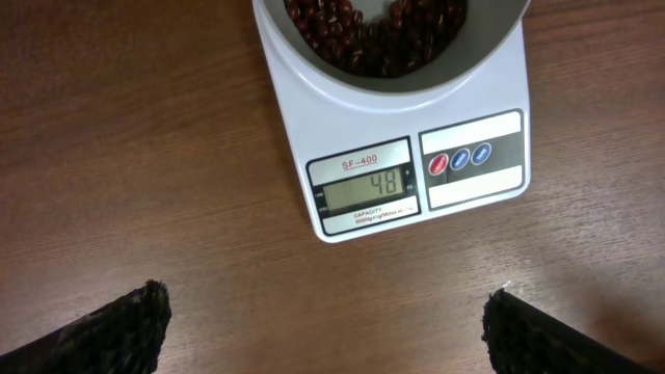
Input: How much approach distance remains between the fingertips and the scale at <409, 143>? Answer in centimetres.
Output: 13.4 centimetres
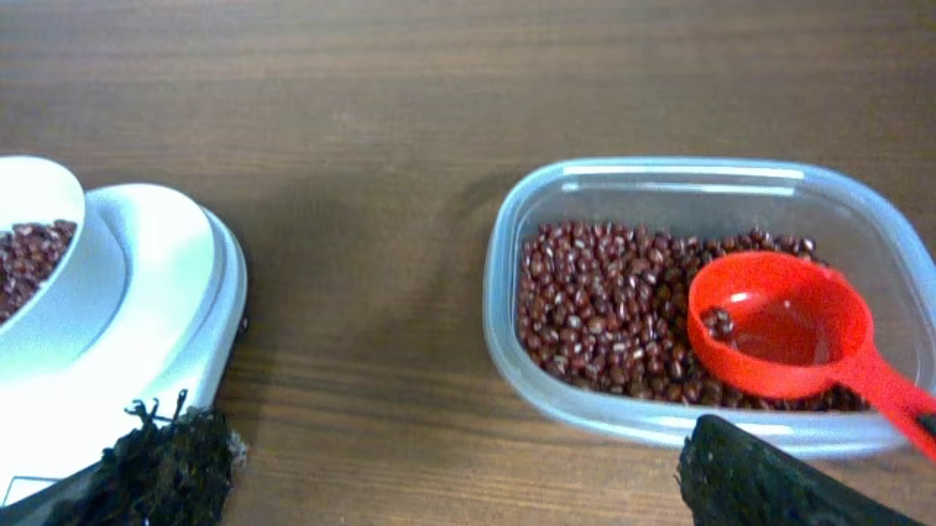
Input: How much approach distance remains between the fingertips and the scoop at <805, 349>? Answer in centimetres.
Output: 8.5 centimetres
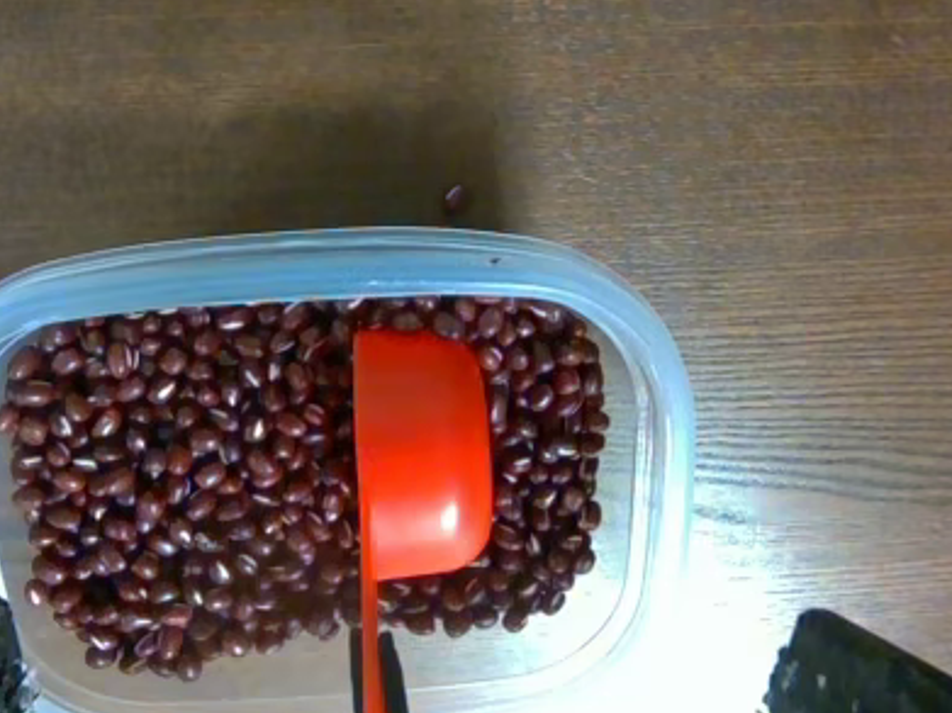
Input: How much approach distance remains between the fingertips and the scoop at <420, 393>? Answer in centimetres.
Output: 8.2 centimetres
